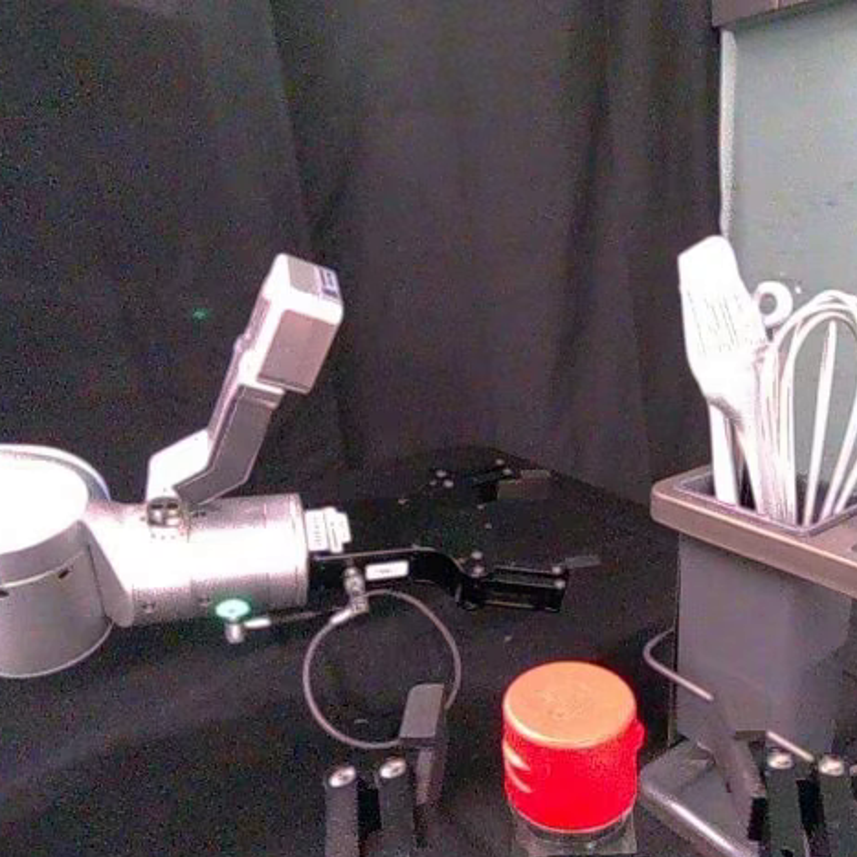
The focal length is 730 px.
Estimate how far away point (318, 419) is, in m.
0.790
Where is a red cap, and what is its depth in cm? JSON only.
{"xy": [573, 747], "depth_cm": 14.5}
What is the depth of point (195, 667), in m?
0.466
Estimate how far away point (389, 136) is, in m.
0.736
